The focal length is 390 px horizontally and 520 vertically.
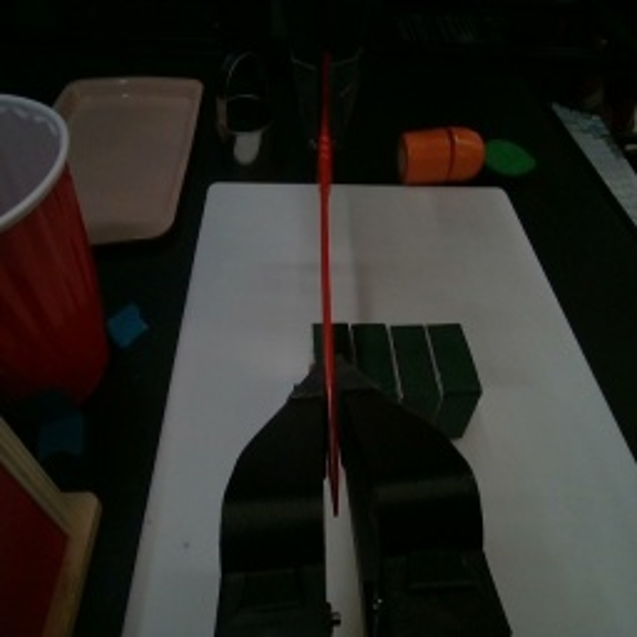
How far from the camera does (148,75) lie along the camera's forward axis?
1.561 feet

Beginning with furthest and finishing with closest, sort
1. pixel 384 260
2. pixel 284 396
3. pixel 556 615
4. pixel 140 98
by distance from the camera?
pixel 140 98 > pixel 384 260 > pixel 284 396 > pixel 556 615

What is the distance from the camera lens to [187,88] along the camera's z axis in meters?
0.435

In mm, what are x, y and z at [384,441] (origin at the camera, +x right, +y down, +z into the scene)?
(14, 21, 86)

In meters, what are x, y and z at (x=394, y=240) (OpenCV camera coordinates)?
(0.060, -0.048, 0.312)

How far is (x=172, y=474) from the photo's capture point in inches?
7.80

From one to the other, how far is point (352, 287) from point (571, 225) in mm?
207

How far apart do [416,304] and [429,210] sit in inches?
3.78

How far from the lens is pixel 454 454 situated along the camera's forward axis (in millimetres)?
80

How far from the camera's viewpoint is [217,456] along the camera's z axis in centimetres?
20.4

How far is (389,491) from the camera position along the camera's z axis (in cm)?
7.3

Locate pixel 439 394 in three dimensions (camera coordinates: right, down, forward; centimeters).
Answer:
(5.8, 2.7, 18.7)

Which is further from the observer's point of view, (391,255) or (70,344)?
(391,255)

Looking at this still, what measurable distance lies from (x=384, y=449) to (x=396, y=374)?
4.34 inches

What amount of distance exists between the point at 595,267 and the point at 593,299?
3.4 centimetres

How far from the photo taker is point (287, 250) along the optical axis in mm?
301

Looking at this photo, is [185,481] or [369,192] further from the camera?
[369,192]

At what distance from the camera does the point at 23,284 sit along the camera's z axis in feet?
0.529

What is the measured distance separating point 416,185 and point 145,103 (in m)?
0.312

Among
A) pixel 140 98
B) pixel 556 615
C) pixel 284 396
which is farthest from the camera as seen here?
pixel 140 98

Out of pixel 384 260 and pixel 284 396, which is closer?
pixel 284 396

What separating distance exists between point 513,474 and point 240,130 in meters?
0.296

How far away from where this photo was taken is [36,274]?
0.541 ft
